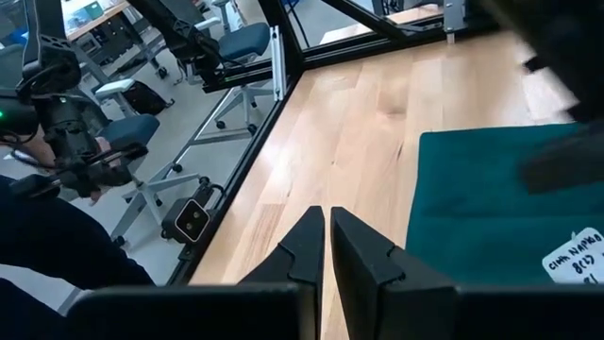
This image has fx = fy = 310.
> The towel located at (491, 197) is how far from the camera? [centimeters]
29.5
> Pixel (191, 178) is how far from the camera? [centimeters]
209.0
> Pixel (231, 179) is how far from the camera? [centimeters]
48.4
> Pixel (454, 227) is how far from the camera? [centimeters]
28.9
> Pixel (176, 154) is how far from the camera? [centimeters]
252.3
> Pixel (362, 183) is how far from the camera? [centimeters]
37.7
